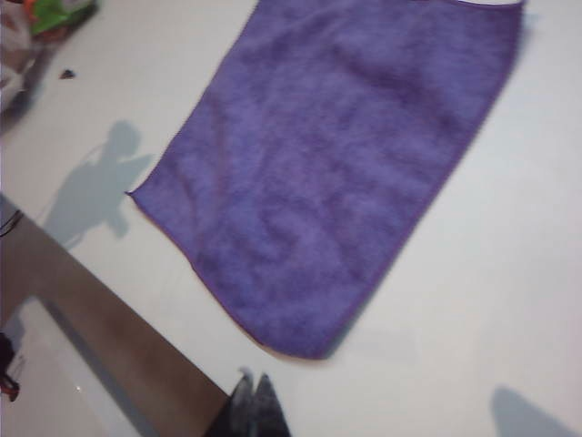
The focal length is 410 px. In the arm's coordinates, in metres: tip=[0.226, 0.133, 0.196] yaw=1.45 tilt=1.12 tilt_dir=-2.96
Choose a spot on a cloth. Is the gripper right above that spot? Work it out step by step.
Cloth: at (336, 117)
Going straight down, the gripper lands at: (448, 415)
Gap right in the picture ≈ -0.056 m
Gap up in the picture ≈ 0.224 m
Picture right, in the arm's axes = (cos(yaw), sin(yaw)) = (cos(1.45), sin(1.45)) = (0.121, 0.993)
Picture up, in the arm's axes = (-sin(yaw), cos(yaw)) = (-0.993, 0.121)
Move = gap right × picture right + gap up × picture up = -0.056 × (0.121, 0.993) + 0.224 × (-0.993, 0.121) = (-0.229, -0.029) m
Target = tip + move = (0.226, 0.133) + (-0.229, -0.029) = (-0.003, 0.104) m
Distance to move = √((-0.229)² + (-0.029)²) = 0.231 m
Lined up (within 0.02 m)? 0.231 ≥ 0.02, so no
